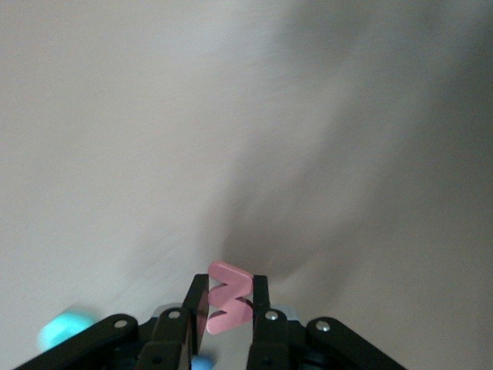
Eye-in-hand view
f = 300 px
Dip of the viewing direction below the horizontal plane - 85 degrees
